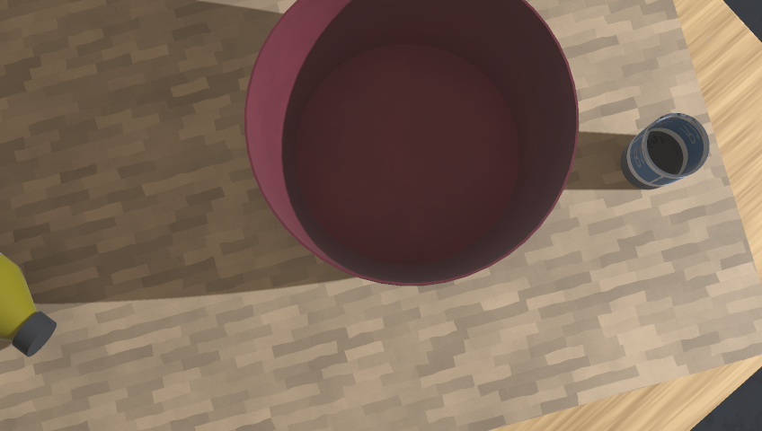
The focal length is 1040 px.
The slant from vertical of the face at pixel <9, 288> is 36°.
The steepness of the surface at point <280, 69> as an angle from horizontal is 84°.
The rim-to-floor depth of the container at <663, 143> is 69 mm.
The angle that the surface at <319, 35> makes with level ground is 81°.
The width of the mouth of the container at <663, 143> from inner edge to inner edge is 40 mm.
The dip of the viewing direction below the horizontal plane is 84°.
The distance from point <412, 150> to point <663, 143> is 183 mm.
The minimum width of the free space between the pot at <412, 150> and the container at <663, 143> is 57 mm.
